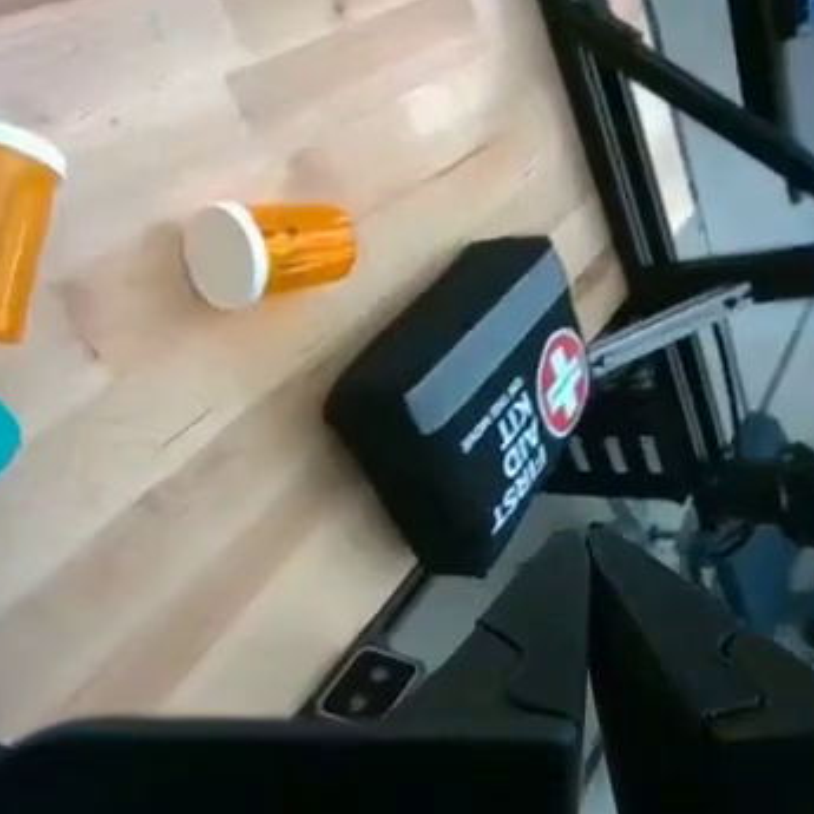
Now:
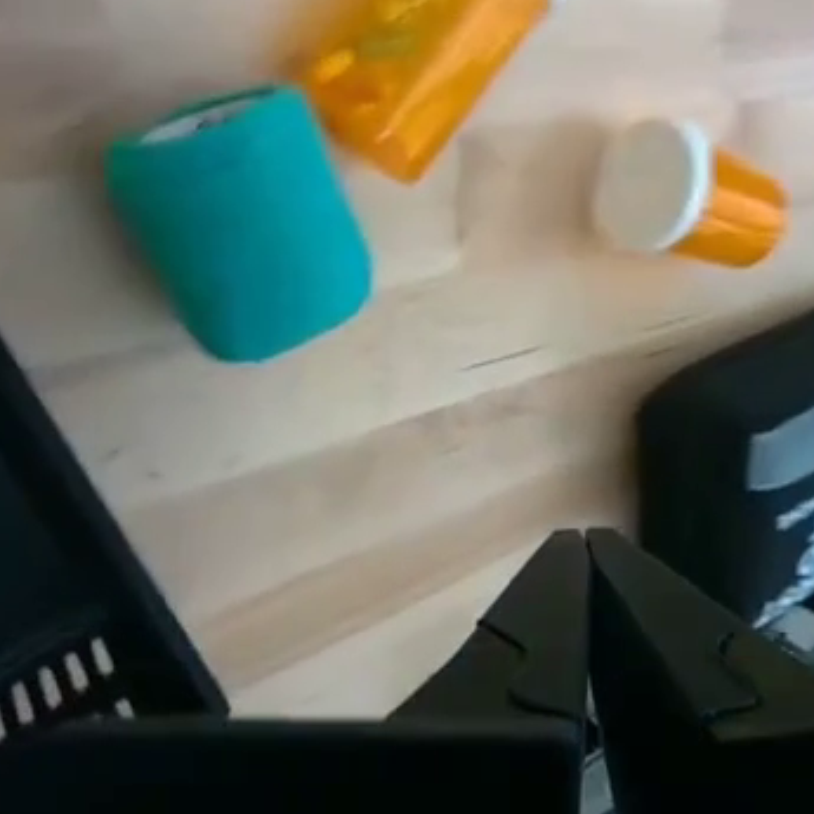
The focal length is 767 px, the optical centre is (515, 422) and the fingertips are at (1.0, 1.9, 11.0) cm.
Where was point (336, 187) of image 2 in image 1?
out of view
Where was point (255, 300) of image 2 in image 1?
out of view
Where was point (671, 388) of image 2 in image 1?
[339, 386]
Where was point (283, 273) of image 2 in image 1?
out of view
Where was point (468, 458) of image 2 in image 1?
[201, 512]
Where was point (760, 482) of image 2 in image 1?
[431, 425]
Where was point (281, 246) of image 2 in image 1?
out of view
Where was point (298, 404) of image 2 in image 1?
[17, 539]
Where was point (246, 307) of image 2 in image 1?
out of view
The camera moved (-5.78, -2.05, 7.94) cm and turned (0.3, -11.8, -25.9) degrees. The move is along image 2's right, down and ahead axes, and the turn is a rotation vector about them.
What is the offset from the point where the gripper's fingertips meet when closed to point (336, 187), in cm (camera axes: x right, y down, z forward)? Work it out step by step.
In image 1: out of view, so can't triangulate
Estimated depth ≈ 17.7 cm
Right of the camera = (x - centre x) · depth / focal length = (336 - 515) · 17.7 / 767 = -4.1 cm
Down from the camera = (y - centre y) · depth / focal length = (187 - 422) · 17.7 / 767 = -5.4 cm
From the fingertips = (right, down, depth) - fingertips = (-4.1, -5.4, 17.7) - (1.0, 1.9, 11.0) = (-5.1, -7.3, 6.7) cm
Would closing now pinch that exact spot? no
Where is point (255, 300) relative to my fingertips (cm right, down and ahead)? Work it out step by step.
In image 1: out of view, so can't triangulate
Estimated depth ≈ 17.5 cm
Right of the camera = (x - centre x) · depth / focal length = (255 - 515) · 17.5 / 767 = -5.9 cm
Down from the camera = (y - centre y) · depth / focal length = (300 - 422) · 17.5 / 767 = -2.8 cm
From the fingertips = (right, down, depth) - fingertips = (-5.9, -2.8, 17.5) - (1.0, 1.9, 11.0) = (-6.9, -4.7, 6.5) cm
Would closing now pinch that exact spot? no
